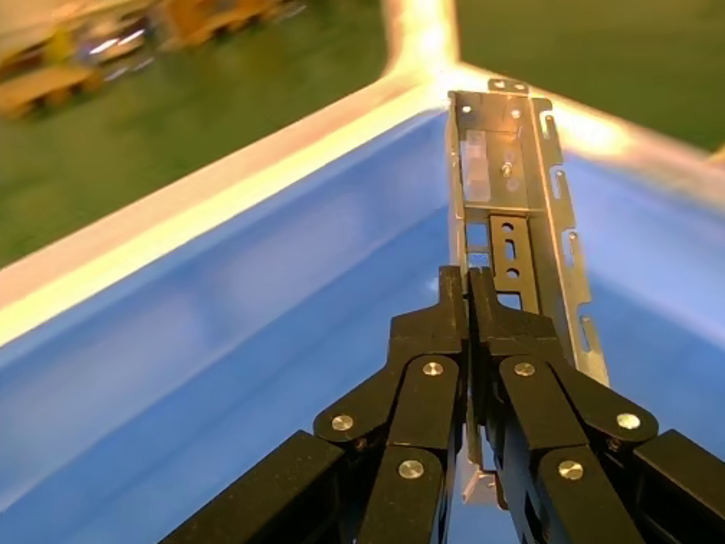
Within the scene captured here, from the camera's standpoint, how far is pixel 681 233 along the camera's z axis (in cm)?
31.6

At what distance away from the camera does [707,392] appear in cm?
30.3

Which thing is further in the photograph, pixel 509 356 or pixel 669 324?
pixel 669 324

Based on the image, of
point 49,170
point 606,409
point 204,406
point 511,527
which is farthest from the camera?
point 49,170

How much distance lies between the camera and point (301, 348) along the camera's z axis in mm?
354

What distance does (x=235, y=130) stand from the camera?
3.233 metres

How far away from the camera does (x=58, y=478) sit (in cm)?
31.1

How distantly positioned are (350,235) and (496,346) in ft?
0.879

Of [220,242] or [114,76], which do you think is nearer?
[220,242]

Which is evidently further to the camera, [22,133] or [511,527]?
[22,133]

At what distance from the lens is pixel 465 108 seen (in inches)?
8.37

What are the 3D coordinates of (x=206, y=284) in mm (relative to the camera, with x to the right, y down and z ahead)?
(-80, 7, 335)

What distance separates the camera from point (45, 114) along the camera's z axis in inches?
141.44

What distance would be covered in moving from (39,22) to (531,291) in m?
4.537

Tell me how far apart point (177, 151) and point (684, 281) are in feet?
10.009

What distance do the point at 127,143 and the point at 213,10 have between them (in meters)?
1.440

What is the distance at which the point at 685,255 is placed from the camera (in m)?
0.320

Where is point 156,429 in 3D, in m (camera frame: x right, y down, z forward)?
(-0.103, 0.080, 0.325)

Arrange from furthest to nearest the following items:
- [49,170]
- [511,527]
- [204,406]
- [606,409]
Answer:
[49,170] → [204,406] → [511,527] → [606,409]

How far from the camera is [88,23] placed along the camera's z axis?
13.114 feet

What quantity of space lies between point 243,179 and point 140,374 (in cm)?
17.0

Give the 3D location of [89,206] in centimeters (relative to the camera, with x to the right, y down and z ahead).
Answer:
(-117.7, -28.3, 286.9)

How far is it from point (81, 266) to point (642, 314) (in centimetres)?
33.3
